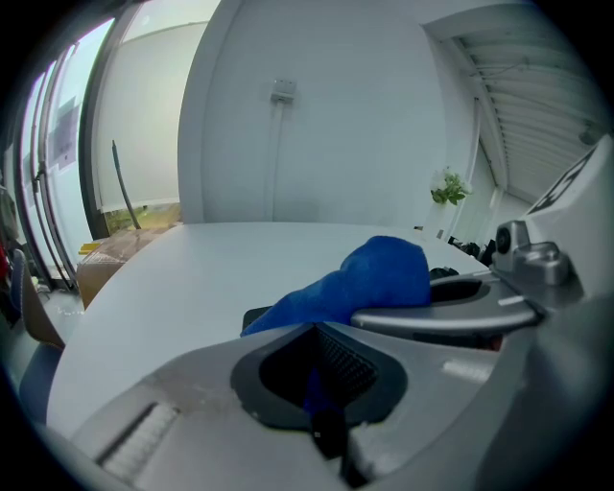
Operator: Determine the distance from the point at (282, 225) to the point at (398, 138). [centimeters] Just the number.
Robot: 78.7
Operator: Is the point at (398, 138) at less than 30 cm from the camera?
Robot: No
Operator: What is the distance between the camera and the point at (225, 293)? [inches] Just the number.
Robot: 7.2
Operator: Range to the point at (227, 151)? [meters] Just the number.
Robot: 0.422
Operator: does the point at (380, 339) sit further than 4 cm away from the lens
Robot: Yes
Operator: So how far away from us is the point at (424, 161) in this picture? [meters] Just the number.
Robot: 0.720
